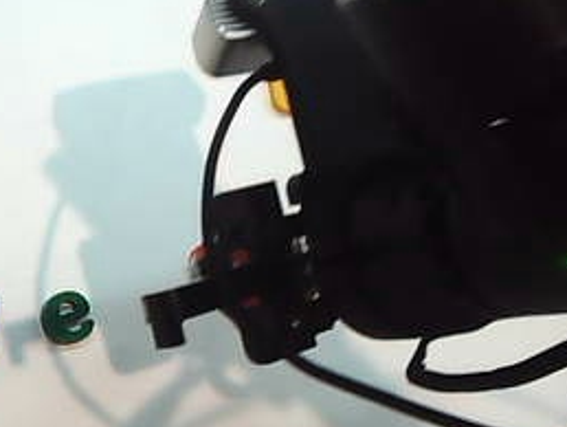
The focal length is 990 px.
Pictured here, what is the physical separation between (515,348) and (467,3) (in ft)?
1.212

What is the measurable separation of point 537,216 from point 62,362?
10.02 inches

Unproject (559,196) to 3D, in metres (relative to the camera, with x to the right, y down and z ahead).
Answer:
(0.066, -0.004, 0.247)

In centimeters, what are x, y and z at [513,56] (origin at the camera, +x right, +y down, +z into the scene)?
(5.2, -3.6, 23.2)

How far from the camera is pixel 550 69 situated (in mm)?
232

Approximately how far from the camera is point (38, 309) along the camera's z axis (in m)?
0.440

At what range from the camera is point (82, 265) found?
45.7 cm

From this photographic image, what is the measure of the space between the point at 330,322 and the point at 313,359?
164 millimetres

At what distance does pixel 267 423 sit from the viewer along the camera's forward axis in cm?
48.2

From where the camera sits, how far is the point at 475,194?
10.32 inches

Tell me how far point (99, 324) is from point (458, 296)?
0.208m

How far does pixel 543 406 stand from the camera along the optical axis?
0.568 meters

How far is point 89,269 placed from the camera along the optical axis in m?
0.458

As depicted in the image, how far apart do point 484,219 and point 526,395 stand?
0.324m

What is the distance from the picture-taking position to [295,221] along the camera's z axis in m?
0.335

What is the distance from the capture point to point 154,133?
49.4 cm

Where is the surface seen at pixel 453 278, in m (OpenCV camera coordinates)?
(0.048, 0.018, 0.292)

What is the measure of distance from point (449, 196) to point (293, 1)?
0.099 m
